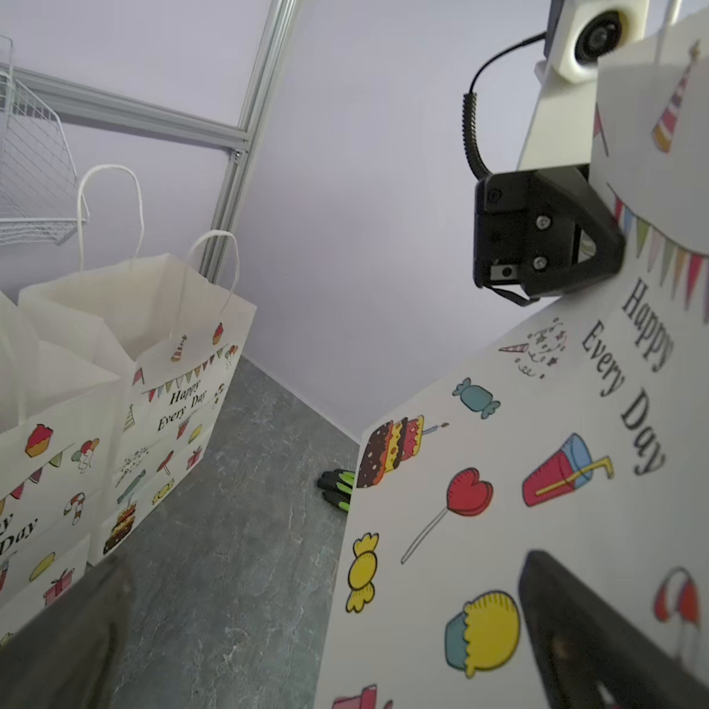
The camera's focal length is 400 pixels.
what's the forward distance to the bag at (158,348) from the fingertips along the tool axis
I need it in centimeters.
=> 27.7 centimeters
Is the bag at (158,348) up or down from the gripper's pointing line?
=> Down
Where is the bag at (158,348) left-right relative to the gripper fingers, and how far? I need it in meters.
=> Left 0.153 meters
